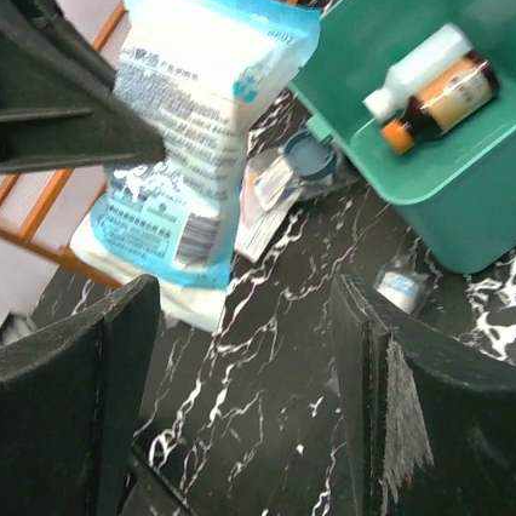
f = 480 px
the small bottle @ (469, 85) depth (from camera): 0.39 metres
the small bottle @ (469, 85) L-R distance from jaws: right by 0.18 metres
range to the white gauze pack @ (213, 49) from gripper tips: 0.10 metres
